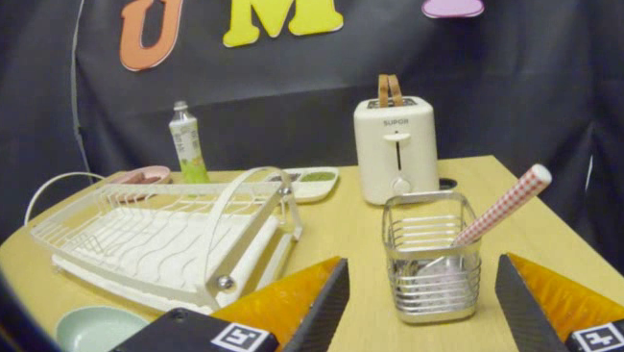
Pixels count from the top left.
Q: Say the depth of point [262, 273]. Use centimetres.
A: 33.9
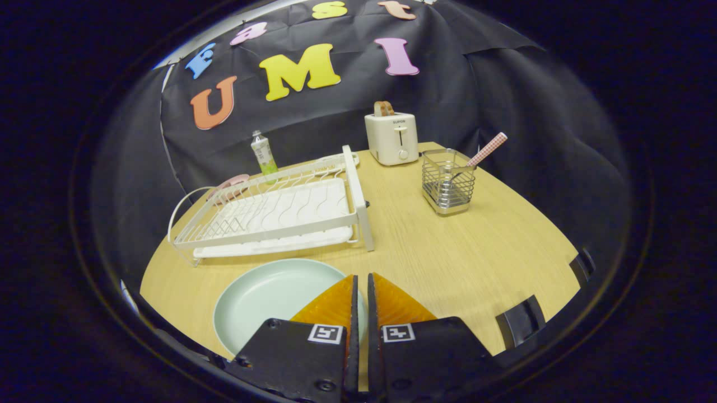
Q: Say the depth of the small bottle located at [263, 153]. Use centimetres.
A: 50.9
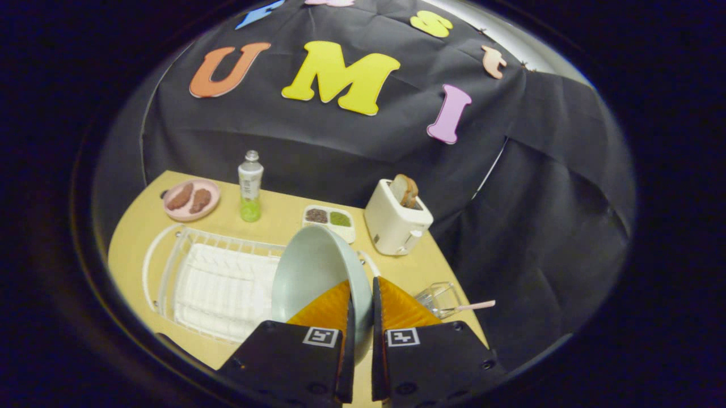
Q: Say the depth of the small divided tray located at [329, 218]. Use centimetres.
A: 58.6
